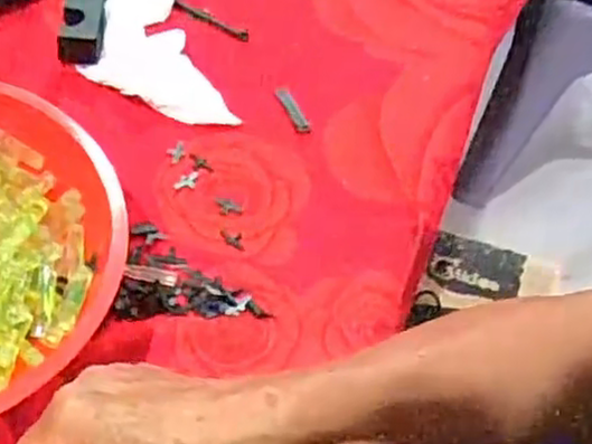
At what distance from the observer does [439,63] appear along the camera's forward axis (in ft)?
2.26

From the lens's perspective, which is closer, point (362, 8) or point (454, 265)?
point (362, 8)

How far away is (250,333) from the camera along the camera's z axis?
48.4 centimetres

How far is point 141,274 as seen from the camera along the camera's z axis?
1.620 ft

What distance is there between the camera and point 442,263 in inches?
37.64

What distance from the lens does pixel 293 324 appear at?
0.50 m

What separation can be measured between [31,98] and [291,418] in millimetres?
274

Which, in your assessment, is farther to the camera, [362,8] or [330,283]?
[362,8]

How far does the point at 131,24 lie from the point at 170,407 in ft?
1.27

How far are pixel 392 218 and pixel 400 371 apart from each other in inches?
8.34

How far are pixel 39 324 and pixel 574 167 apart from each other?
106.2 cm

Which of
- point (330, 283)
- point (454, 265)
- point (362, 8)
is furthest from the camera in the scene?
point (454, 265)

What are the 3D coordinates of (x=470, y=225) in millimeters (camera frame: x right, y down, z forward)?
(256, 12, 1283)

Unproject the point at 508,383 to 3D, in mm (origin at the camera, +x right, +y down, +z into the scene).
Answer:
(92, 72, 367)

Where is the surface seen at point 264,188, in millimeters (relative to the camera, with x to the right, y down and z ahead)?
(-23, -22, 556)

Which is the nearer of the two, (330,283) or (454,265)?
(330,283)

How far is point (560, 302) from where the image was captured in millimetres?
395

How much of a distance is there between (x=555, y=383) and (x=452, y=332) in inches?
1.88

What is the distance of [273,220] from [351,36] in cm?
21.0

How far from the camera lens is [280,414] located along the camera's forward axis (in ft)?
1.08

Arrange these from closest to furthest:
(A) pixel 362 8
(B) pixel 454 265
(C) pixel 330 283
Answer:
1. (C) pixel 330 283
2. (A) pixel 362 8
3. (B) pixel 454 265

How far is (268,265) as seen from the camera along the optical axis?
1.706 feet

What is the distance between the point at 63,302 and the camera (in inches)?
16.79
